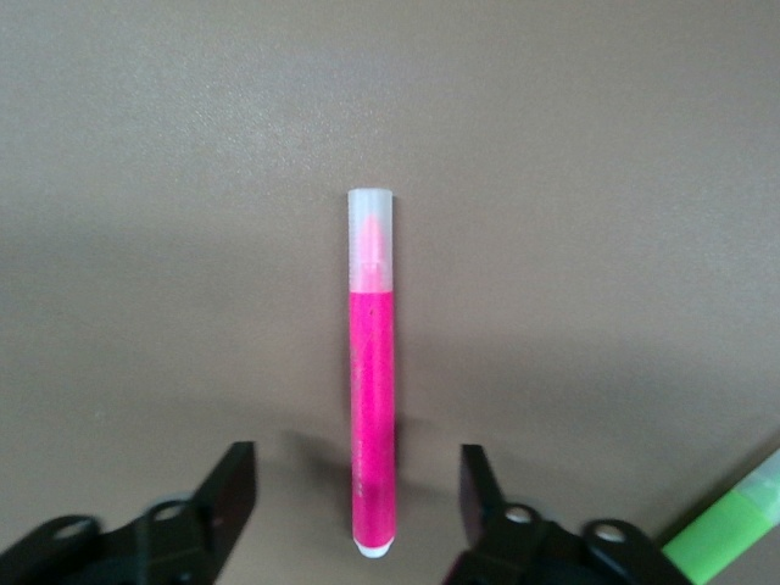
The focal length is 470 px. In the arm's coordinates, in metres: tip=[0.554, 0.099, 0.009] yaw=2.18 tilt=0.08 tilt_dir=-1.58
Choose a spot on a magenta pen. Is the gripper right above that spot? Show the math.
Magenta pen: pixel (372, 390)
Where the gripper would land: (363, 461)
Error right in the image ≈ 0.004 m
Error up in the image ≈ 0.025 m
Image right, in the arm's axes = (cos(yaw), sin(yaw)) = (cos(2.18), sin(2.18)) = (-0.572, 0.820)
Image up, in the arm's axes = (-sin(yaw), cos(yaw)) = (-0.820, -0.572)
Move = error right × image right + error up × image up = 0.004 × (-0.572, 0.820) + 0.025 × (-0.820, -0.572) = (-0.023, -0.011) m
Target = tip + move = (0.554, 0.099) + (-0.023, -0.011) = (0.531, 0.088) m
Distance to move = √((-0.023)² + (-0.011)²) = 0.025 m
Lined up (within 0.02 m)? 0.025 ≥ 0.02, so no
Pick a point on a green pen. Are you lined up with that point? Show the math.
Green pen: pixel (722, 529)
Where the gripper would land: (363, 461)
Error right in the image ≈ 0.126 m
Error up in the image ≈ -0.026 m
Image right, in the arm's axes = (cos(yaw), sin(yaw)) = (cos(2.18), sin(2.18)) = (-0.572, 0.820)
Image up, in the arm's axes = (-sin(yaw), cos(yaw)) = (-0.820, -0.572)
Move = error right × image right + error up × image up = 0.126 × (-0.572, 0.820) + (-0.026) × (-0.820, -0.572) = (-0.051, 0.118) m
Target = tip + move = (0.554, 0.099) + (-0.051, 0.118) = (0.503, 0.217) m
Distance to move = √((-0.051)² + 0.118²) = 0.129 m
Lined up (within 0.02 m)? 0.129 ≥ 0.02, so no
